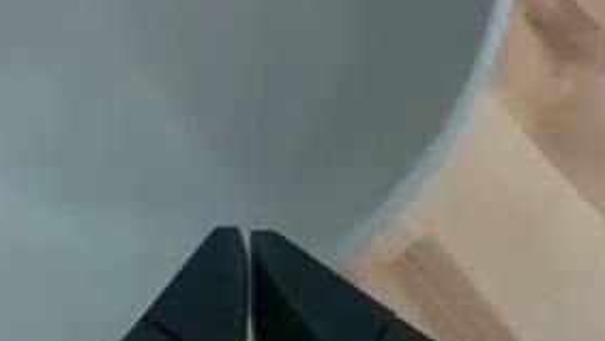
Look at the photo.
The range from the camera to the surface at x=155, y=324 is 0.072 meters.
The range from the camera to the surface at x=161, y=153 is 0.181 meters.
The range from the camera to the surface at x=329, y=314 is 0.078 meters.
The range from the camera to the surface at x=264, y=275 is 0.091 meters.
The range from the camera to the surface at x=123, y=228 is 0.175 meters.
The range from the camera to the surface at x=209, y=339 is 0.069 meters.
